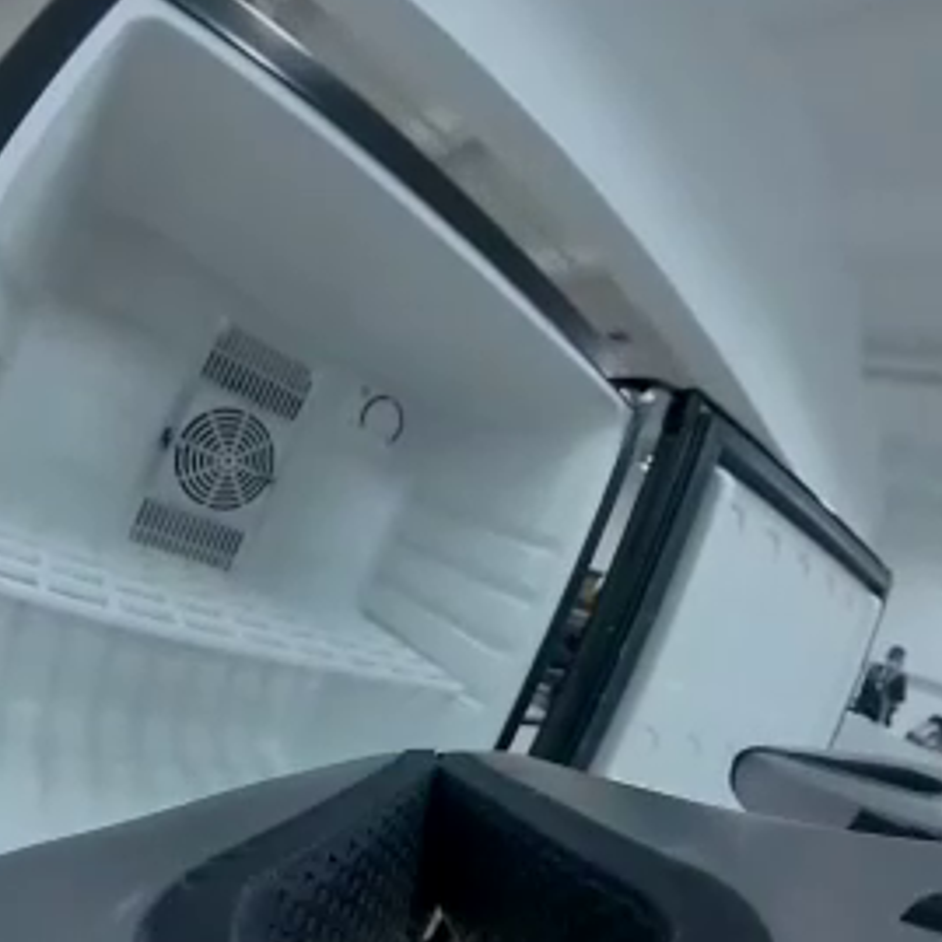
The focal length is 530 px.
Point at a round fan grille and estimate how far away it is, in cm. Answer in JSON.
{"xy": [225, 463], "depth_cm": 40.0}
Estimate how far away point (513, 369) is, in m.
0.36
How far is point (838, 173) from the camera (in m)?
2.17
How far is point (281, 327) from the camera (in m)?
0.42
